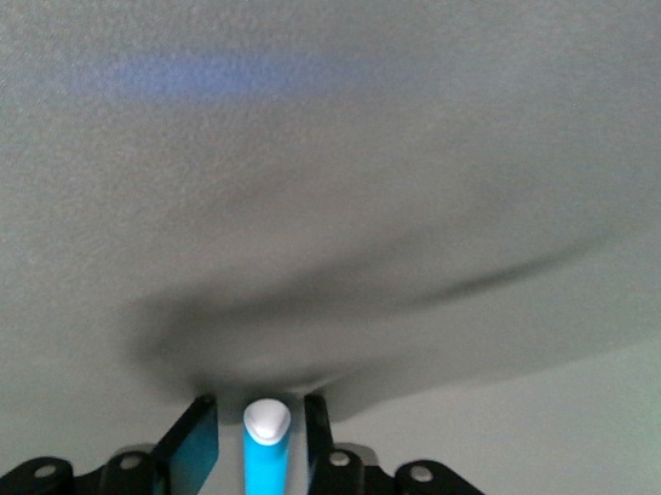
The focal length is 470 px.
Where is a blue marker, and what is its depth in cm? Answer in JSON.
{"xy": [266, 416], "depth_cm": 14.5}
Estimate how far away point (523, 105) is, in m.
0.089
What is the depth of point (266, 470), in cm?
15.6
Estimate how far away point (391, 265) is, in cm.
11.4
